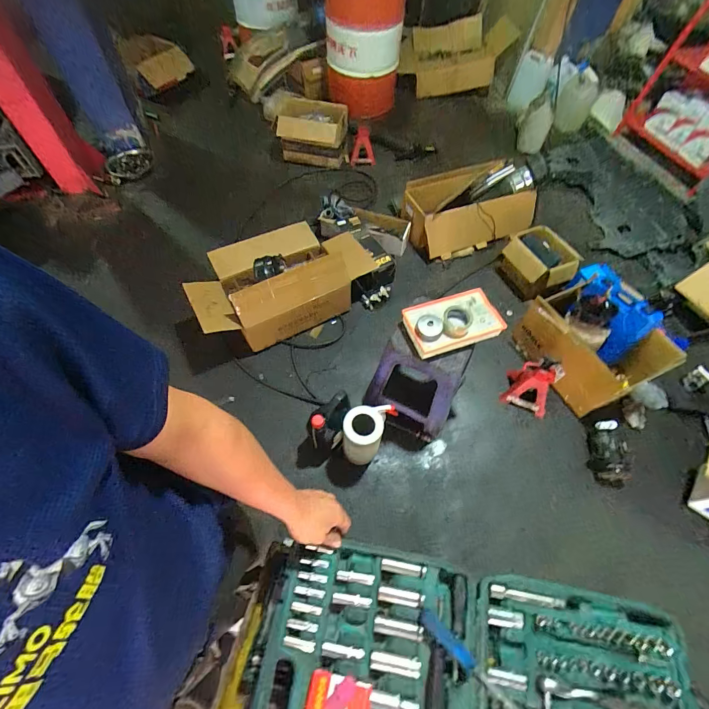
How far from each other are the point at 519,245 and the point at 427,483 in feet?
4.275

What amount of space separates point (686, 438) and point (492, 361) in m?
0.858

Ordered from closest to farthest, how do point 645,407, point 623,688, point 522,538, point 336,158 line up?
point 623,688 < point 522,538 < point 645,407 < point 336,158

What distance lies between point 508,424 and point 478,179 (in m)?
1.373

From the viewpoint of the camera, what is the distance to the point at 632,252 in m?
2.194

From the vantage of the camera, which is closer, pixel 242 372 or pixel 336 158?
pixel 242 372

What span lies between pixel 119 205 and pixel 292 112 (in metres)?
1.292

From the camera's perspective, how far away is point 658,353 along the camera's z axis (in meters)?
1.551

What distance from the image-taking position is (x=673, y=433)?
1.596 metres

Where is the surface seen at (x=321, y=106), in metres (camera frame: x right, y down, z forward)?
(-0.223, -1.660, 2.400)

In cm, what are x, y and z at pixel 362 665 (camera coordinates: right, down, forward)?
(1.3, 48.8, 56.3)

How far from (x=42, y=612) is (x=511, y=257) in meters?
2.147

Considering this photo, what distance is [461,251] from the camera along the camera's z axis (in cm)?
211.7

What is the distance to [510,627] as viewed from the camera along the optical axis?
1.953 feet

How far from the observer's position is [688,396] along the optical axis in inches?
66.91

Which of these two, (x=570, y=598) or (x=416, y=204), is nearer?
(x=570, y=598)

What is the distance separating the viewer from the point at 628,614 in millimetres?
612

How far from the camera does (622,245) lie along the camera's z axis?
221.3 centimetres

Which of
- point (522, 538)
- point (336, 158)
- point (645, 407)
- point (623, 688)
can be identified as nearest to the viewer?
point (623, 688)

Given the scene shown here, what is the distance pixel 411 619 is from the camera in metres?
0.595

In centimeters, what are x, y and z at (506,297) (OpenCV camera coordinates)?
(84.0, -31.5, 198.5)

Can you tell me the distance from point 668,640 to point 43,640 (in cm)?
84.7

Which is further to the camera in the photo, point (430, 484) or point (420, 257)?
point (420, 257)
